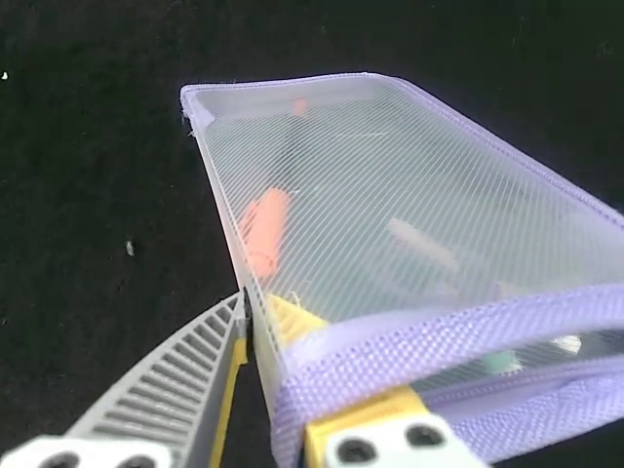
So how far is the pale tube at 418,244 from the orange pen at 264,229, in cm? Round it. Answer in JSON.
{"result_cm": 7}
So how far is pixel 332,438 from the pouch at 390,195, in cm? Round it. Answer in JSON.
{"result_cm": 16}
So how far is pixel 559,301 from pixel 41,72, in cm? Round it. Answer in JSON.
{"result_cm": 27}
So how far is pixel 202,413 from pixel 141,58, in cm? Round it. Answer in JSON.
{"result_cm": 22}
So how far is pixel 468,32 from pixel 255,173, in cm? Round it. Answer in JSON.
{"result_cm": 17}
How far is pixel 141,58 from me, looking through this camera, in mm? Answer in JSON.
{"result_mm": 248}
